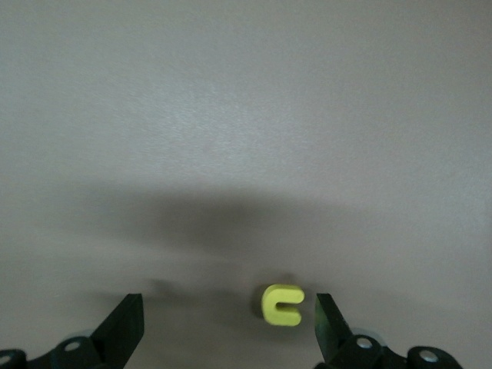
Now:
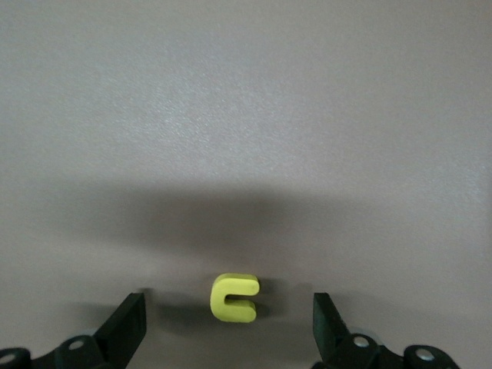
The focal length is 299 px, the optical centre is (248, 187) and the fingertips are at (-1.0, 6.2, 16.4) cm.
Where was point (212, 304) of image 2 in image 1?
[264, 310]
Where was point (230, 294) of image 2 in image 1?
[280, 302]
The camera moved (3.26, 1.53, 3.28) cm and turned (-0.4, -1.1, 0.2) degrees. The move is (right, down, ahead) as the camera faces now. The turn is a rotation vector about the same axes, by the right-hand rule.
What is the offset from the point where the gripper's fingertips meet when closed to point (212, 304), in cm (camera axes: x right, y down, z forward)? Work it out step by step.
Match in image 1: (264, 310)
Lens distortion: small
Without the rotation = (264, 310) rotated by (0.4, 1.1, -0.2) degrees = (270, 308)
Parallax in x = 270 - 212 = 58 px
Pixels from centre = 270 - 248 = 22 px
Depth = (focal length * move right - pixels from centre * move ahead) / parallax = (299 * 3.26 - 22 * 3.28) / 58 = (974.74 - 72.16) / 58 = 902.58 / 58 = 15.6 cm
Right of the camera = (x - centre x) * depth / focal length = (212 - 248) * 15.6 / 299 = -1.9 cm
Down from the camera = (y - centre y) * depth / focal length = (304 - 187) * 15.6 / 299 = 6.1 cm
From the fingertips = (right, down, depth) - fingertips = (-1.9, 6.1, 15.6) - (-1.0, 6.2, 16.4) = (-0.9, -0.1, -0.8) cm
If I closed now, would that point be between the fingertips? yes
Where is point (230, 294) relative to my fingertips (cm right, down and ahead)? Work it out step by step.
Match in image 1: (280, 302)
Lens distortion: small
Without the rotation = (280, 302) rotated by (0.4, 1.1, -0.2) degrees = (286, 300)
Parallax in x = 286 - 230 = 56 px
Pixels from centre = 286 - 248 = 38 px
Depth = (focal length * move right - pixels from centre * move ahead) / parallax = (299 * 3.26 - 38 * 3.28) / 56 = (974.74 - 124.64) / 56 = 850.1 / 56 = 15.2 cm
Right of the camera = (x - centre x) * depth / focal length = (230 - 248) * 15.2 / 299 = -0.9 cm
Down from the camera = (y - centre y) * depth / focal length = (294 - 187) * 15.2 / 299 = 5.4 cm
From the fingertips = (right, down, depth) - fingertips = (-0.9, 5.4, 15.2) - (-1.0, 6.2, 16.4) = (0.1, -0.8, -1.2) cm
If I closed now, would that point be between the fingertips? yes
